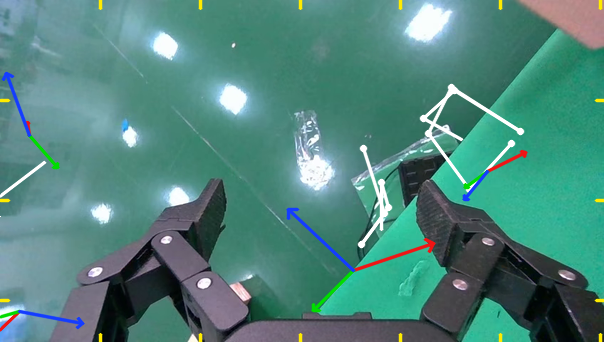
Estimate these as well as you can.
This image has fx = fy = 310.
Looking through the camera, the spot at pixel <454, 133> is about 0.28 m away.
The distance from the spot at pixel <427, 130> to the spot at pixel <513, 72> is 0.08 m.
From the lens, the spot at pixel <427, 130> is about 0.30 m away.
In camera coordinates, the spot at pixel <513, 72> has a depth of 0.26 m.
